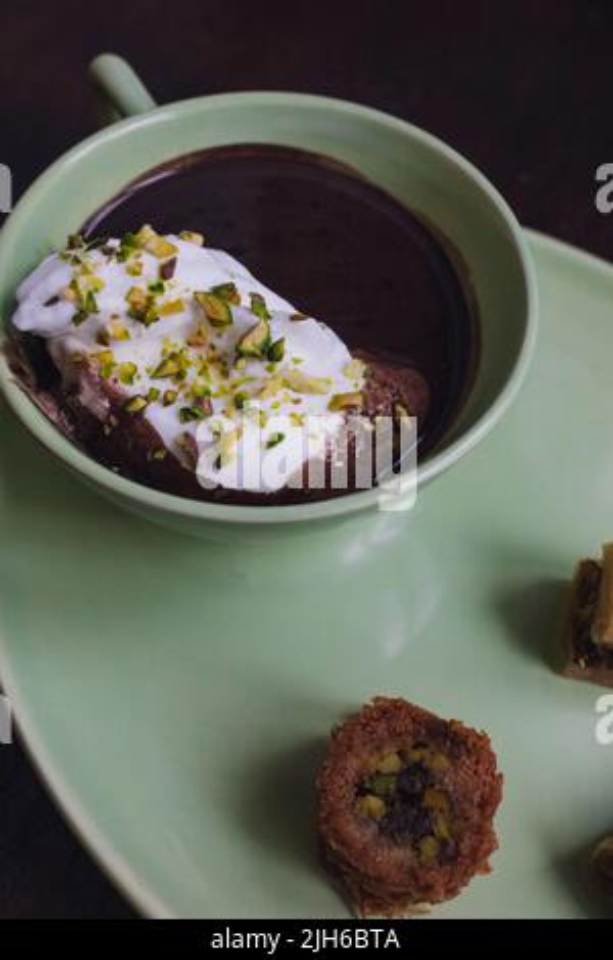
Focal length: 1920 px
Query: What depth would a depth sensor at the camera report for the mug handle? No need to be exact.
Result: Somewhere near 40 cm.
Query: Determine the physical width of the baklava dessert at (407,807). No need to be exact.
Result: It measures about 3 cm.
Query: Range to the baklava dessert at (407,807)? No need to be exact.
Result: It's roughly 36 cm from the lens.
